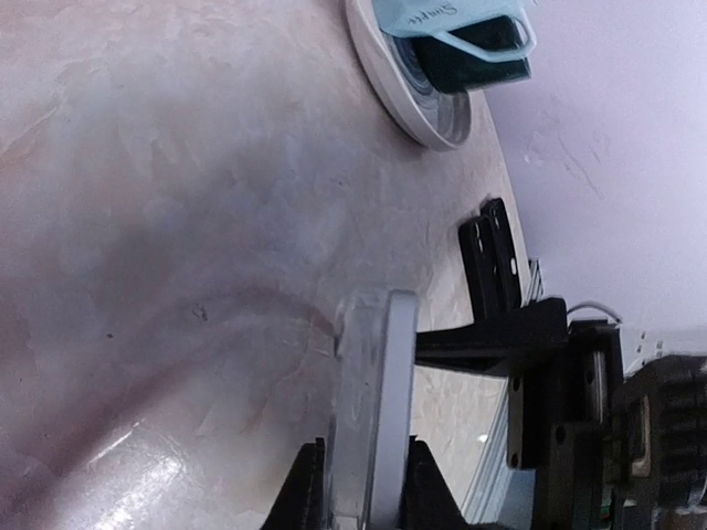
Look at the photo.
(1) With the surface at x=88, y=56 as zero, what's the depth of the surface at x=503, y=71 in cm? Leave out the unit.
Solution: 18.2
(2) With the surface at x=599, y=119 as zero, what's the depth of the surface at x=646, y=321 in cm? Leave out the unit.
Solution: 11.5
(3) With the surface at x=354, y=383 as zero, what's the depth of the surface at x=608, y=347 in cm? Leave out the unit.
Solution: 4.6
(4) What's the distance to the surface at x=213, y=288 from the camera position in cm? Leave out the unit.
Solution: 13.8
(5) In three-dimensional space, how far apart are the surface at x=213, y=288 and the surface at x=354, y=383 in cm? Leave out the unit.
Solution: 7.4
